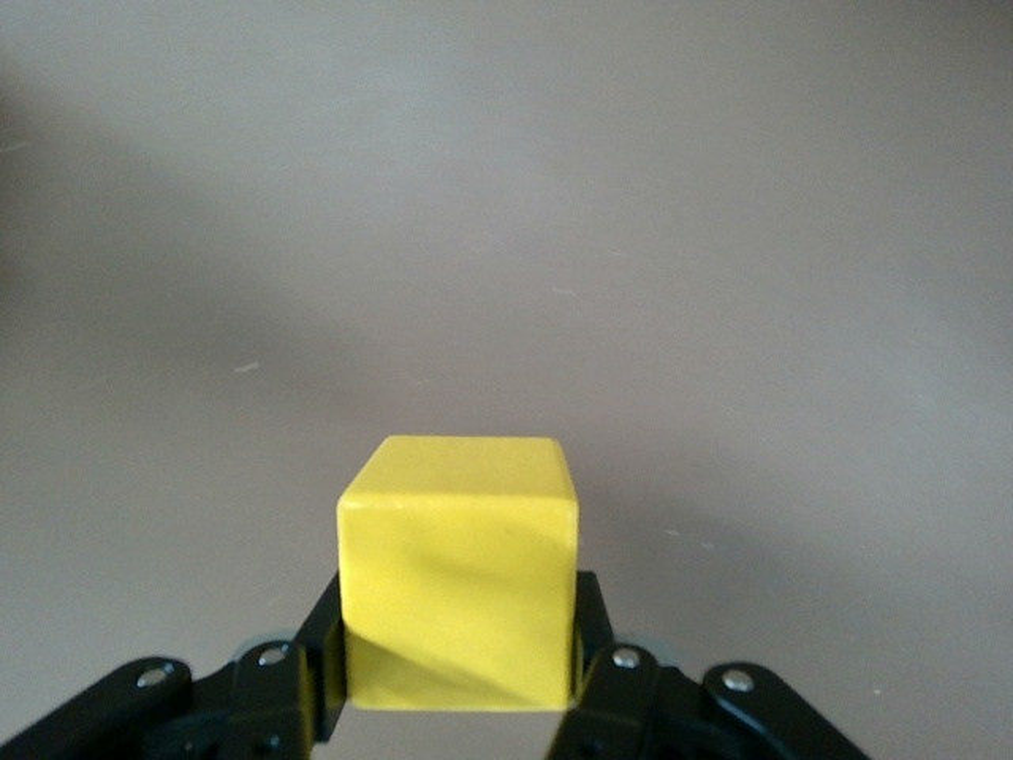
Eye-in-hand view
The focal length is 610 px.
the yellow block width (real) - 0.048 meters.
